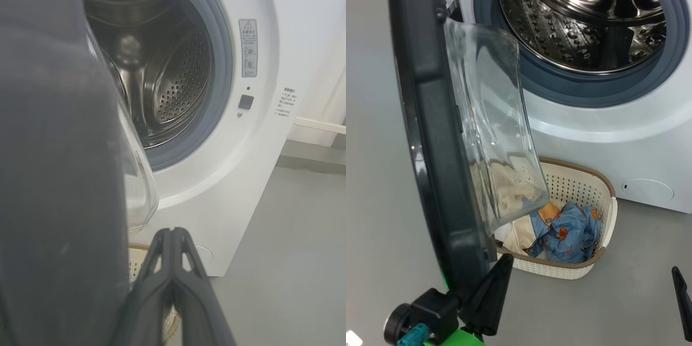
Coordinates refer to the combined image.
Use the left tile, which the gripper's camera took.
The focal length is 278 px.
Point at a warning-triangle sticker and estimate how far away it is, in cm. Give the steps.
Location: (248, 46)
Edge pixels: (247, 19), (250, 77)
Size in the image = √((250 - 247)² + (77 - 19)²) = 58 px
True size ≈ 8.2 cm
Distance = focal length × true size / size in the image = 278 × 8.2 / 58 = 39.3 cm
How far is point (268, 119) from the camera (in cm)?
46.9
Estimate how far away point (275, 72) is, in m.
0.43
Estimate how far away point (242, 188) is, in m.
0.55
